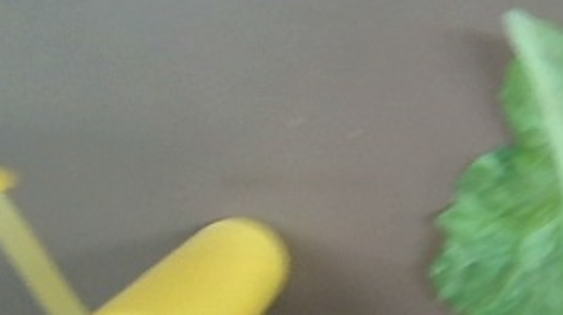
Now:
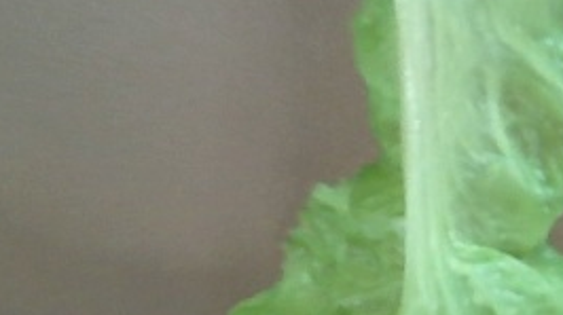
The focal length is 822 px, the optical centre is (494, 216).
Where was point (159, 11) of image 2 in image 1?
[437, 66]
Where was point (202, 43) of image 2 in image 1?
[458, 77]
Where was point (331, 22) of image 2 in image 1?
[515, 55]
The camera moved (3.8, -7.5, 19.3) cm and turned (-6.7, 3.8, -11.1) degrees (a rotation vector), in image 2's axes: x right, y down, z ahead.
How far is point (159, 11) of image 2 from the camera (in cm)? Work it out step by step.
In image 1: (437, 66)
Lens distortion: small
Without the rotation = (437, 66) rotated by (6.7, -3.8, 11.1) degrees = (420, -51)
Disparity in x = 420 - 159 = 261 px
Pixels from centre = 420 - 494 = -74 px
Depth = (focal length * move right - pixels from centre * move ahead) / disparity = (822 * 3.8 - (-74) * 19.3) / 261 = (3123.6 - (-1428.2)) / 261 = 4551.8 / 261 = 17.4 cm
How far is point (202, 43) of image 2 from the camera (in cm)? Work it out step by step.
In image 1: (458, 77)
Lens distortion: small
Without the rotation = (458, 77) rotated by (6.7, -3.8, 11.1) degrees = (440, -34)
Disparity in x = 440 - 202 = 238 px
Pixels from centre = 440 - 494 = -54 px
Depth = (focal length * move right - pixels from centre * move ahead) / disparity = (822 * 3.8 - (-54) * 19.3) / 238 = (3123.6 - (-1042.2)) / 238 = 4165.8 / 238 = 17.5 cm
